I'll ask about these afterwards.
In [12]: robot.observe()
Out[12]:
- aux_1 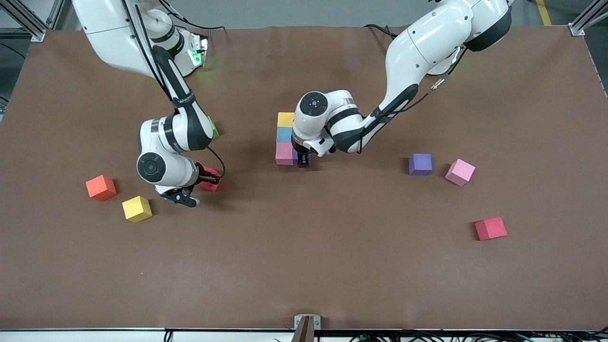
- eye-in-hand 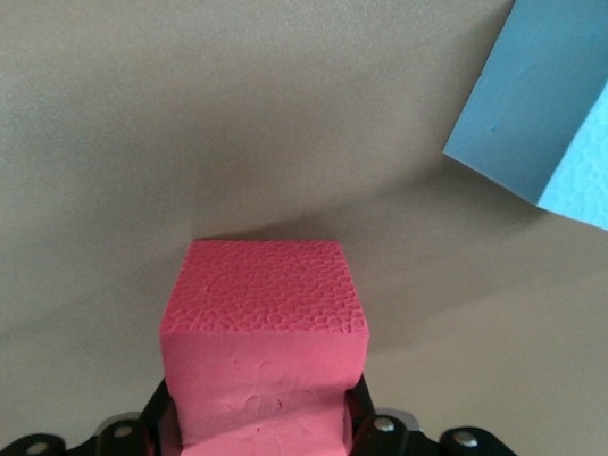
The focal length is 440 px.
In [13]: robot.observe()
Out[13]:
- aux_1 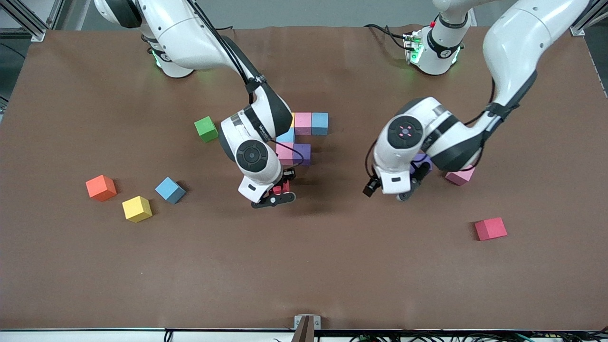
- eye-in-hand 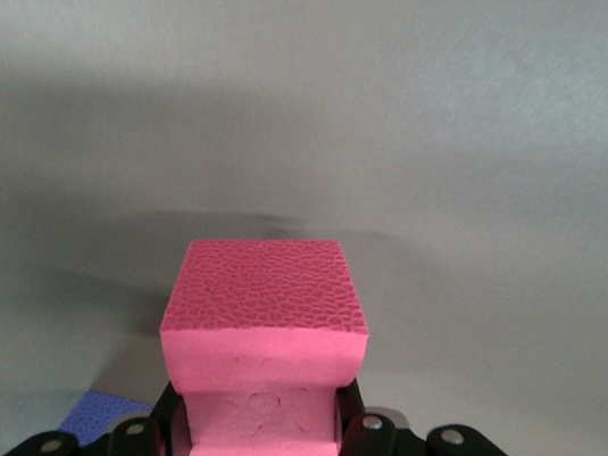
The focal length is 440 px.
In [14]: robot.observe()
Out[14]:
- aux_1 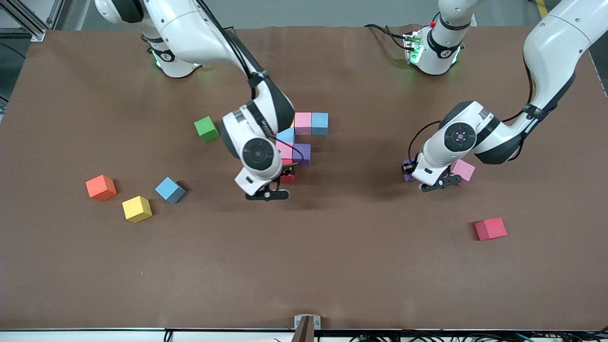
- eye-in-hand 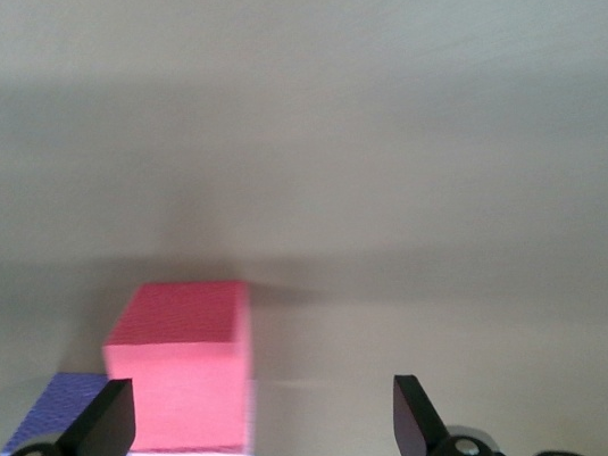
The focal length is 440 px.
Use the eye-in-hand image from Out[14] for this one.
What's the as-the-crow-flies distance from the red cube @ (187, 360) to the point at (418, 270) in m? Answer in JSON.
{"answer_m": 0.140}

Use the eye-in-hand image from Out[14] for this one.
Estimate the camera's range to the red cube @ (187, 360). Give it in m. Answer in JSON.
{"answer_m": 0.197}

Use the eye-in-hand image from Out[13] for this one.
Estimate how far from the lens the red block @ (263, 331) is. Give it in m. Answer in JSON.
{"answer_m": 0.122}

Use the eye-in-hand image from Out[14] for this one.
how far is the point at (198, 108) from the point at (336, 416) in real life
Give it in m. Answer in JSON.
{"answer_m": 0.213}

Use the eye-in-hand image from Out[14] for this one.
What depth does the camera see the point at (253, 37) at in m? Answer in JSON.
{"answer_m": 0.210}

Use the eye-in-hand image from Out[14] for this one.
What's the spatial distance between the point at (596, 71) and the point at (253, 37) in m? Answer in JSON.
{"answer_m": 0.177}

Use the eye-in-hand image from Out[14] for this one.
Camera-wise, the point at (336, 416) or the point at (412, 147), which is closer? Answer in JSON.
{"answer": "point at (412, 147)"}

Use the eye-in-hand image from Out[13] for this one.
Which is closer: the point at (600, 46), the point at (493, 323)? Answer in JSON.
{"answer": "point at (600, 46)"}

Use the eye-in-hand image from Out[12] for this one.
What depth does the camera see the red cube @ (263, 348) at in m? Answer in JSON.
{"answer_m": 0.125}

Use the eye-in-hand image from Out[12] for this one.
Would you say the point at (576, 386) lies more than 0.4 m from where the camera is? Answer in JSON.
{"answer": false}

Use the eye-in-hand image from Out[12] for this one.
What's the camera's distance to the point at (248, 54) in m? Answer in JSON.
{"answer_m": 0.148}

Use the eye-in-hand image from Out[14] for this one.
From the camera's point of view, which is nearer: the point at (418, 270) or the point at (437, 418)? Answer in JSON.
{"answer": "point at (437, 418)"}

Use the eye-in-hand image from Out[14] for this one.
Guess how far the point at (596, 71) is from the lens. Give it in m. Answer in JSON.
{"answer_m": 0.228}

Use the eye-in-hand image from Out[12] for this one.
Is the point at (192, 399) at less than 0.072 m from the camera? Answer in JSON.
{"answer": false}

